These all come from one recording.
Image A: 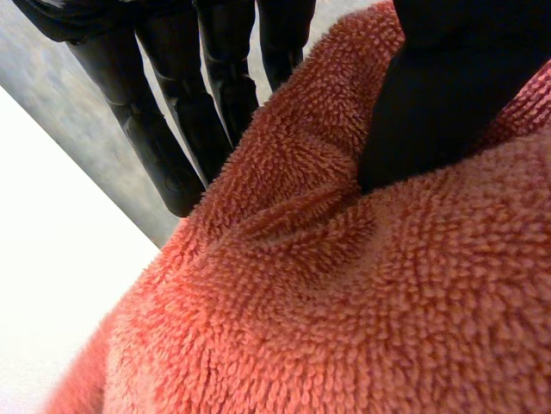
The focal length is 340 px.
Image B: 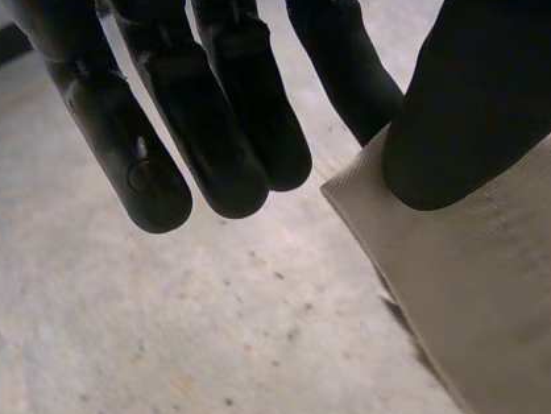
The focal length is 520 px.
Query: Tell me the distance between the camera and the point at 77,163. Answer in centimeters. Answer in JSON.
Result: {"answer_cm": 92.9}
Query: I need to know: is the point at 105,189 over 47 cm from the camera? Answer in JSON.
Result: {"answer": true}
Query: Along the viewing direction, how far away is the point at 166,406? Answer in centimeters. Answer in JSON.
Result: {"answer_cm": 59.0}
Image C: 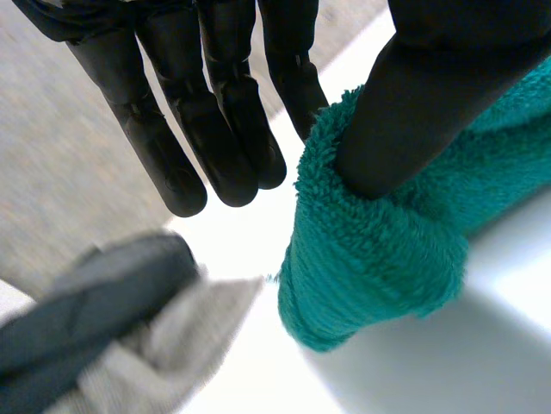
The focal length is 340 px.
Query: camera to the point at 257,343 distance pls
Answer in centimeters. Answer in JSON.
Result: {"answer_cm": 23.7}
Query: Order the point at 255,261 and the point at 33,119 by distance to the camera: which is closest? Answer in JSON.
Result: {"answer": "point at 255,261"}
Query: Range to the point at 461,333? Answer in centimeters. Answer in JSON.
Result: {"answer_cm": 15.7}
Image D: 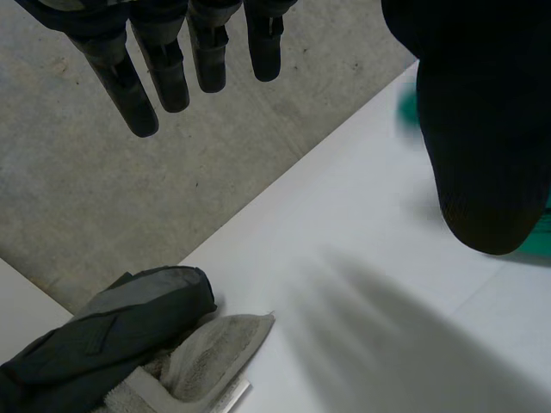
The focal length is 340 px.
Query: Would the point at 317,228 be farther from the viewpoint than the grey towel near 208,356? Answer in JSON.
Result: {"answer": true}
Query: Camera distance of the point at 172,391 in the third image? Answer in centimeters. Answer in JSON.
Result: {"answer_cm": 23.6}
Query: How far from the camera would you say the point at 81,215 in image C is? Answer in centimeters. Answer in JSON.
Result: {"answer_cm": 61.2}
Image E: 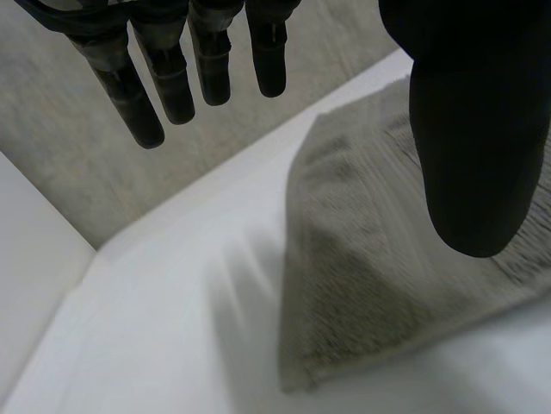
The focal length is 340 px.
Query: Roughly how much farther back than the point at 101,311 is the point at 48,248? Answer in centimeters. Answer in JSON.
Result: {"answer_cm": 14.4}
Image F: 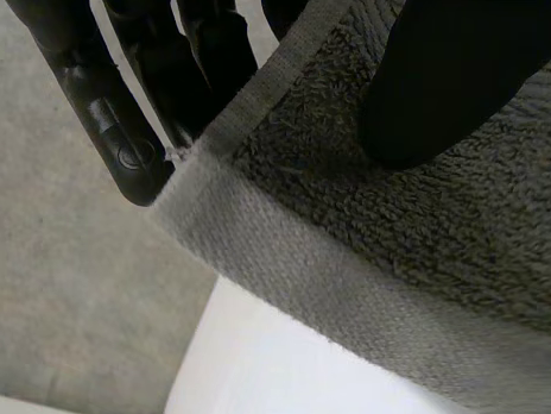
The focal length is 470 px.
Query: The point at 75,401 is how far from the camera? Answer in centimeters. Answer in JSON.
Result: {"answer_cm": 55.9}
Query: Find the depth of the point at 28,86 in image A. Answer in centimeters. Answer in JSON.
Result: {"answer_cm": 47.7}
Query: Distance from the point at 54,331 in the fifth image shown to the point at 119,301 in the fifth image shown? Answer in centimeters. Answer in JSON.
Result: {"answer_cm": 9.6}
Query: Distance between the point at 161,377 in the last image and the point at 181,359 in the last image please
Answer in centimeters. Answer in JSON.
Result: {"answer_cm": 3.4}
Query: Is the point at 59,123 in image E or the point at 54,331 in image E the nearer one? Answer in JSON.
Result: {"answer": "point at 54,331 in image E"}
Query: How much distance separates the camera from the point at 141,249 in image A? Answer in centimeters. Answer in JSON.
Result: {"answer_cm": 49.5}
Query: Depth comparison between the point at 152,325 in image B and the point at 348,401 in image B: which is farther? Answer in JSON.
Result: {"answer": "point at 152,325 in image B"}
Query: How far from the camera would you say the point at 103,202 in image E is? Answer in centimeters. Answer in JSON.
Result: {"answer_cm": 58.2}
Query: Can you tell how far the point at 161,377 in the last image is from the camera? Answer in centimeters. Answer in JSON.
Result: {"answer_cm": 58.9}
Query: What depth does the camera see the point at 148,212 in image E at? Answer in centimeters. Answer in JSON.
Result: {"answer_cm": 60.5}
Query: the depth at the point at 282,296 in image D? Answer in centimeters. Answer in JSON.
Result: {"answer_cm": 34.4}
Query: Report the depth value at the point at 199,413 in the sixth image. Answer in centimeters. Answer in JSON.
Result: {"answer_cm": 45.9}
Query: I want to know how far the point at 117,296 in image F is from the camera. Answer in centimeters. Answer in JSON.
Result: {"answer_cm": 56.2}
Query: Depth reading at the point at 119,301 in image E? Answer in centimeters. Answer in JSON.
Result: {"answer_cm": 32.0}
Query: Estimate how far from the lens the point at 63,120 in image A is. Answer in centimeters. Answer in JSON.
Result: {"answer_cm": 49.1}
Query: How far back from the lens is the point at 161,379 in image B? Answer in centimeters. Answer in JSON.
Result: {"answer_cm": 61.4}
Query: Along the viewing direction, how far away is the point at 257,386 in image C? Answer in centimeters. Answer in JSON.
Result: {"answer_cm": 21.1}
